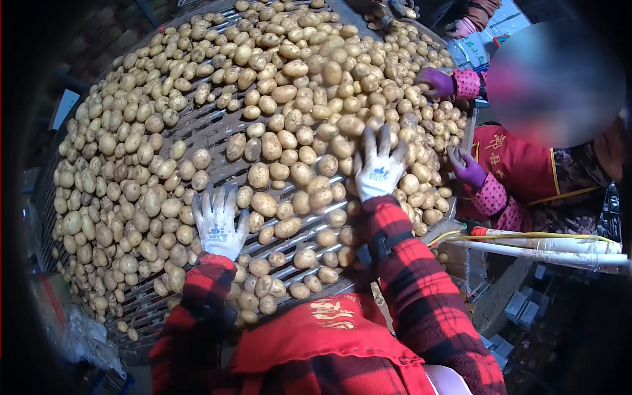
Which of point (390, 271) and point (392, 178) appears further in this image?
point (392, 178)

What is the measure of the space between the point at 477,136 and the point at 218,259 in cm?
86.6

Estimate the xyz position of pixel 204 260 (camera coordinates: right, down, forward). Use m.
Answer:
(-0.237, 0.098, 0.331)

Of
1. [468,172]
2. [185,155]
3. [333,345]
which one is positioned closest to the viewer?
[333,345]

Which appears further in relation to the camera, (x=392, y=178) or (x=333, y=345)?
(x=392, y=178)

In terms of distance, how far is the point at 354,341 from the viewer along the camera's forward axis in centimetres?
18.8

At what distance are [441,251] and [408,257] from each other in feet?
1.823

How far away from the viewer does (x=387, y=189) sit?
0.426 metres

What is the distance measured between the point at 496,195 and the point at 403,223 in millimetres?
313

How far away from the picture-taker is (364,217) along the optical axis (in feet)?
1.365

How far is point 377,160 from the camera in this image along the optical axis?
41.0 cm

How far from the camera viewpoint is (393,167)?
417 mm

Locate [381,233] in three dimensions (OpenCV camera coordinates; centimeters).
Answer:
(10.3, 4.5, 37.7)

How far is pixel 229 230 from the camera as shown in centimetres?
37.1

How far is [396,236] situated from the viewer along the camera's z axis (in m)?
0.367

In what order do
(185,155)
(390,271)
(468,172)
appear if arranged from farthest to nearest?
(468,172), (185,155), (390,271)

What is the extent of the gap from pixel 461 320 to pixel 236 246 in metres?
0.415

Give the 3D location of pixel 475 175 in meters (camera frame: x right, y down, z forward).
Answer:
(0.403, -0.093, 0.435)

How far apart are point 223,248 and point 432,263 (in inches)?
15.39

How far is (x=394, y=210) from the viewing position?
1.252 ft

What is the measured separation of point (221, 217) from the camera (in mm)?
370

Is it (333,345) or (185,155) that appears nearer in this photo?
(333,345)

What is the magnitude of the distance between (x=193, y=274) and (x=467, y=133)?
91.6 centimetres
